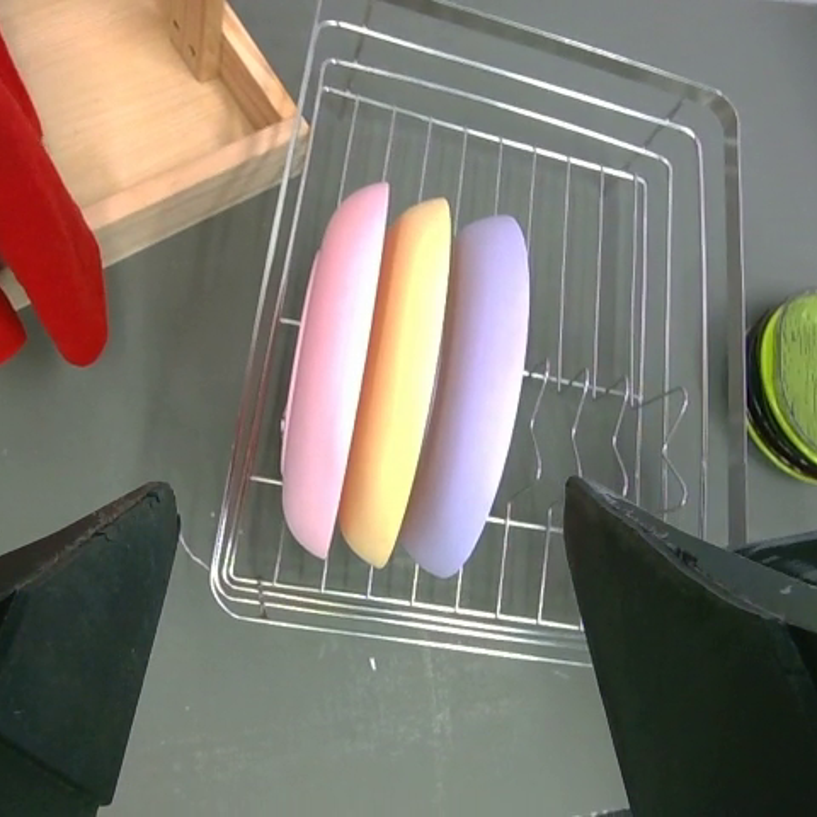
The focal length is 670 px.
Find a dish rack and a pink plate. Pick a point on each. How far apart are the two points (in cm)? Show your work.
Dish rack: at (434, 97), depth ≈ 55.1 cm
Pink plate: at (337, 315), depth ≈ 27.1 cm
Offset across the image ≈ 23.2 cm
Depth offset = 55.1 - 27.1 = 28.0 cm
Straight-line distance = √(offset across the image² + depth offset²) = √(23.2² + 28.0²) = 36.4 cm
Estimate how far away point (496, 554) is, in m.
0.47
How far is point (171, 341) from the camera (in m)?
0.46
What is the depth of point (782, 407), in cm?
50.0
